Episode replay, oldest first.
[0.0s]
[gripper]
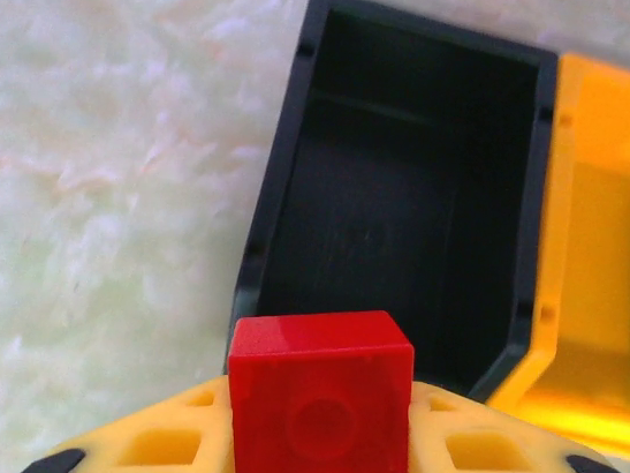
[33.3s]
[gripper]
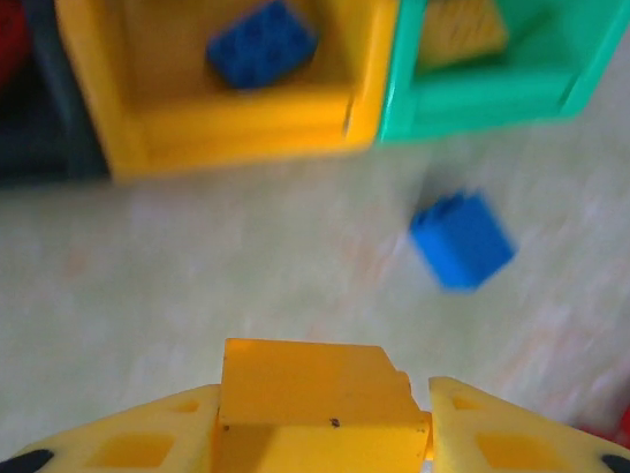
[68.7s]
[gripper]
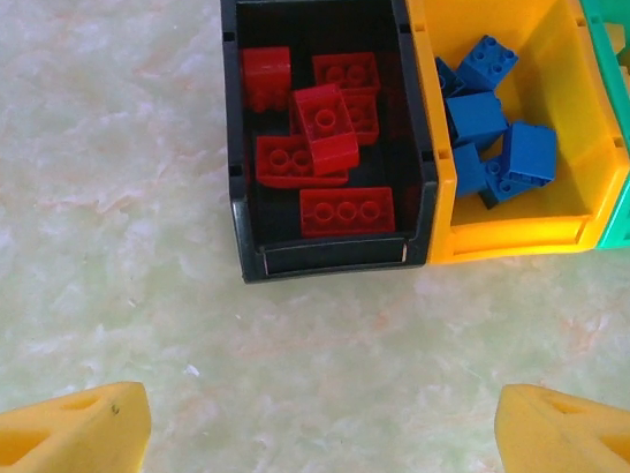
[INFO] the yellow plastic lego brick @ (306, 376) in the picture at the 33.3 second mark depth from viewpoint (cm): 9.0
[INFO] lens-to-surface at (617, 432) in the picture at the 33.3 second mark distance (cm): 26.3
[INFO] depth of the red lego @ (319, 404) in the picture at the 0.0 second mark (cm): 7.1
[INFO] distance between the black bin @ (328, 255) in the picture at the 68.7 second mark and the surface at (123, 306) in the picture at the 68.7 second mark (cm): 14.6
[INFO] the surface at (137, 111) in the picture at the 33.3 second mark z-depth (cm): 18.2
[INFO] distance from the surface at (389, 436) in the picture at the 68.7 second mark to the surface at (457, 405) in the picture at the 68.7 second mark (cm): 5.2
